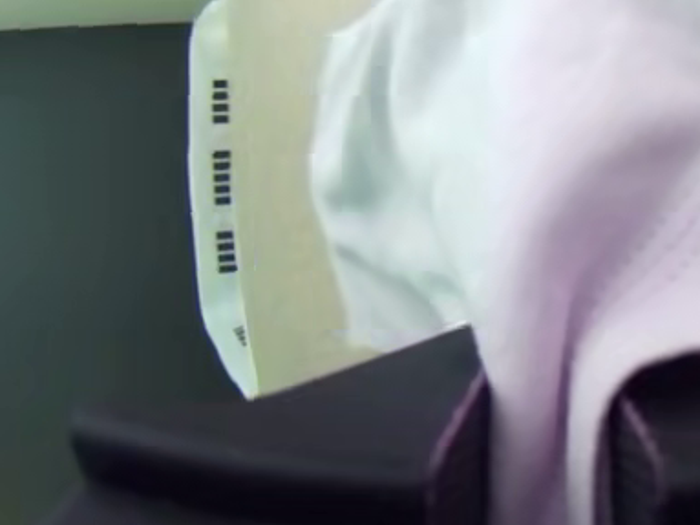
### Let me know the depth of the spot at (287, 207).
0.54 meters

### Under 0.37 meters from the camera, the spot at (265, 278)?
no

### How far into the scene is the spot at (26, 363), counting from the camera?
1.52 meters

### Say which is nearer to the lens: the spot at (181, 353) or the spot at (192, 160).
the spot at (192, 160)

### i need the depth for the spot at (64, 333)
1.56 meters

